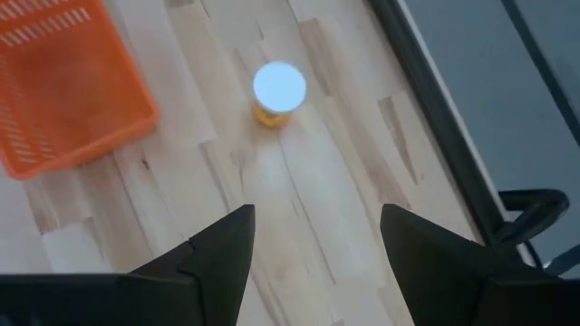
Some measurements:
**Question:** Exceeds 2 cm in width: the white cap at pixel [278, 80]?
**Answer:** yep

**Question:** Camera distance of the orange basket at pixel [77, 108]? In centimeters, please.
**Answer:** It's about 27.7 cm away.

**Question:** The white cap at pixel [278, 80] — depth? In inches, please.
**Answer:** 9.7 in or so.

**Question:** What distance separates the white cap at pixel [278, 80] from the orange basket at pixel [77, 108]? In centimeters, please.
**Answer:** They're about 19.5 cm apart.

